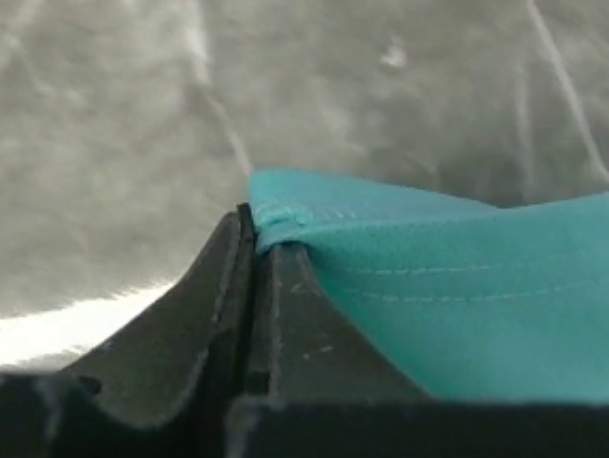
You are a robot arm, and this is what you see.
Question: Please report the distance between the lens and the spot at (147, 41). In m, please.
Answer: 0.250 m, roughly.

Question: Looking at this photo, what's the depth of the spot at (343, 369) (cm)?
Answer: That's 8.4 cm.

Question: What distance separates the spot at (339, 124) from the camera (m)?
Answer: About 0.249 m from the camera.

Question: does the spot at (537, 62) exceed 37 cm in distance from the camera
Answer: Nope.

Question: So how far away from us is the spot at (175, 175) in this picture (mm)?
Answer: Maybe 249 mm.

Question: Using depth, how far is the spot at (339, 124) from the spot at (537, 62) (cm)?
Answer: roughly 6.3 cm

